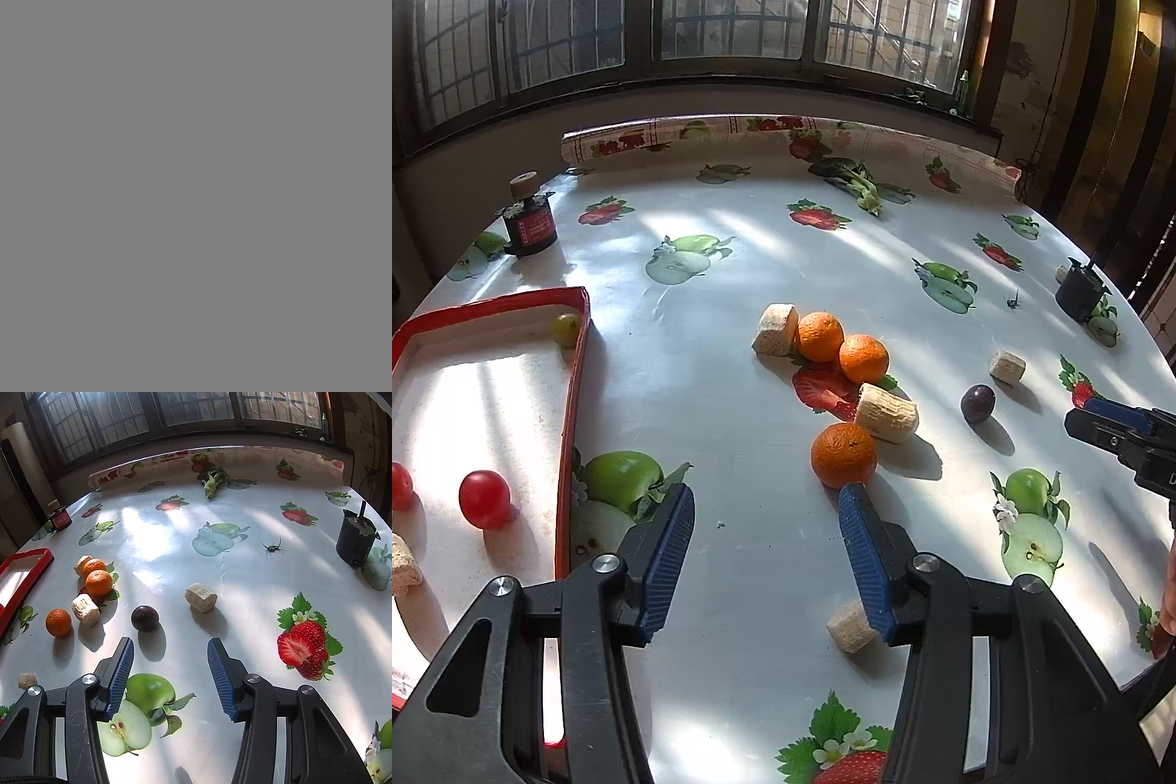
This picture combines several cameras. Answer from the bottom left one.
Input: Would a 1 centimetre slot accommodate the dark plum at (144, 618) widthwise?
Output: No.
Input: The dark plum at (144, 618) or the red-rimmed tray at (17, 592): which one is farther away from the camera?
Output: The red-rimmed tray.
